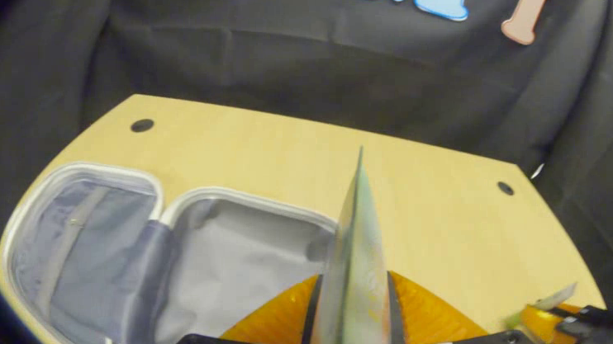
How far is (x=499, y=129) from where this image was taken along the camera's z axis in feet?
2.68

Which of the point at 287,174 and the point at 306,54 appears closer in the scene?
the point at 287,174

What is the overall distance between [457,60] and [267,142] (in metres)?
0.70

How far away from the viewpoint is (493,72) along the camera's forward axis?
0.69 meters

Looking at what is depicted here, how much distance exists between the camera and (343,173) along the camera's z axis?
0.51 meters

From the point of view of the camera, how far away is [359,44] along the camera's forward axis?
725 millimetres

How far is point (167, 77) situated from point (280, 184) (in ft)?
2.52

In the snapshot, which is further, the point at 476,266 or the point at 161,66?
the point at 161,66

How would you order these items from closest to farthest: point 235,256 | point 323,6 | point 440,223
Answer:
point 235,256 → point 440,223 → point 323,6

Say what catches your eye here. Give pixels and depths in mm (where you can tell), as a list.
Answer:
- pale green skin care tube [352, 289]
- wooden table [239, 141]: 531 mm
- small white suitcase [99, 249]

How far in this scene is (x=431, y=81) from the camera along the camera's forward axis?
759 mm

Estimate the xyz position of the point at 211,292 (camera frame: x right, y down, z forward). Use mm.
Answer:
(-123, 165, 273)

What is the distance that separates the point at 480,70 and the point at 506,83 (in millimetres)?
133

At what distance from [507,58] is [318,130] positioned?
763 mm

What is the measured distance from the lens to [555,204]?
2.118ft

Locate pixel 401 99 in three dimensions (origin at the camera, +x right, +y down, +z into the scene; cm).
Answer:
(31.9, -28.3, 81.4)

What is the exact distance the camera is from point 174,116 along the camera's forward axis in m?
0.57

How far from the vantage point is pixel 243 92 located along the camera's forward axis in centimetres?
85.7
